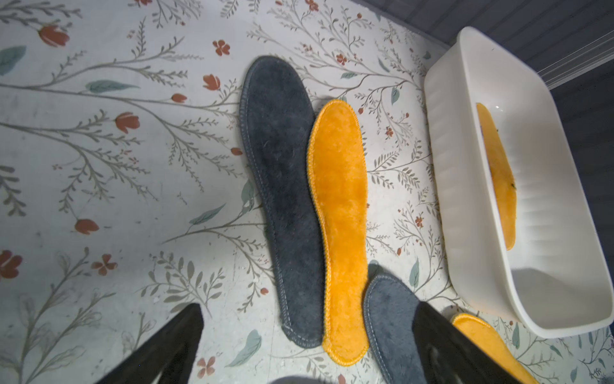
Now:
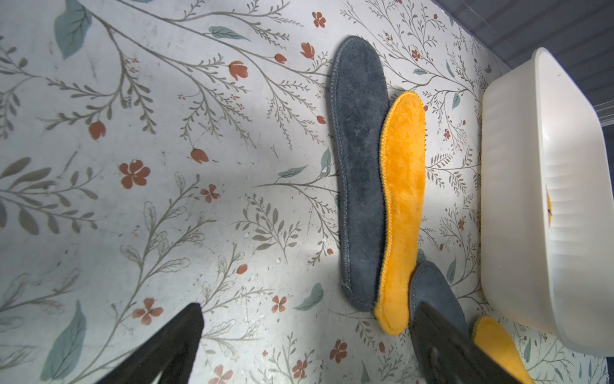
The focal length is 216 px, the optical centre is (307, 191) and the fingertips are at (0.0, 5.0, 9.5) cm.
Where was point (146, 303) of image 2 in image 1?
out of view
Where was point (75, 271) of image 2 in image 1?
out of view
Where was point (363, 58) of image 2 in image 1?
[276, 77]
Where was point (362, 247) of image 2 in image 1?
[299, 278]
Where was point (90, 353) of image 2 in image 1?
out of view
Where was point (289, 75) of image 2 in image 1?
[191, 113]
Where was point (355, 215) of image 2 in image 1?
[286, 246]
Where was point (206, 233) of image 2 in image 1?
[104, 310]
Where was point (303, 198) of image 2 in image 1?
[224, 240]
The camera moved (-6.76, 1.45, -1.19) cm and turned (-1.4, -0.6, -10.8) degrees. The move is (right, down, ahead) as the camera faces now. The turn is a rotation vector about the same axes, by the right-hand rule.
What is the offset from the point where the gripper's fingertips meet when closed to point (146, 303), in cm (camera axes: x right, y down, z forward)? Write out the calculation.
In image 1: out of view, so can't triangulate
Estimated depth ≈ 13.1 cm
Right of the camera ≈ -9.8 cm
Down from the camera ≈ 6.4 cm
Offset = (right, down, depth) − fingertips = (-9.8, 6.4, 13.1) − (0.0, 5.0, 9.5) = (-9.8, 1.4, 3.6) cm
Between the fingers? no
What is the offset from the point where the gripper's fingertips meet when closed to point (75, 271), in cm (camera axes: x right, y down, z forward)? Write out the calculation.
In image 1: out of view, so can't triangulate
Estimated depth ≈ 11.9 cm
Right of the camera ≈ -12.8 cm
Down from the camera ≈ 4.1 cm
Offset = (right, down, depth) − fingertips = (-12.8, 4.1, 11.9) − (0.0, 5.0, 9.5) = (-12.8, -0.9, 2.4) cm
Between the fingers? no
